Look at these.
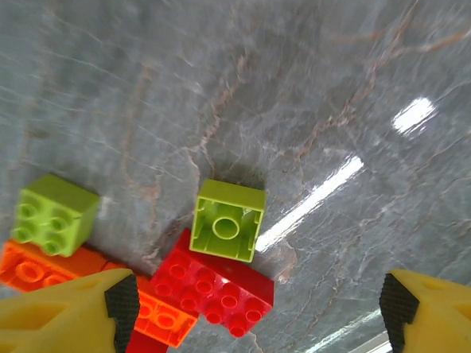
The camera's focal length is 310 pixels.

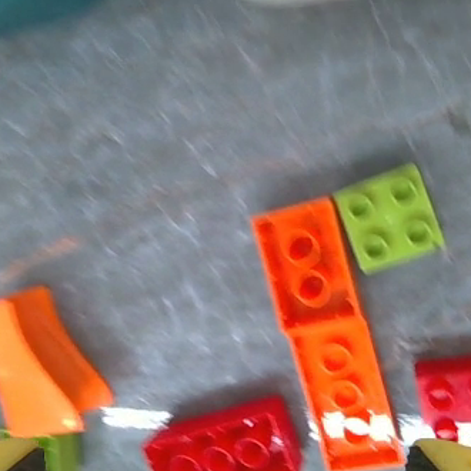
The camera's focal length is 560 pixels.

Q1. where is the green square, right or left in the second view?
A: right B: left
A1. A: right

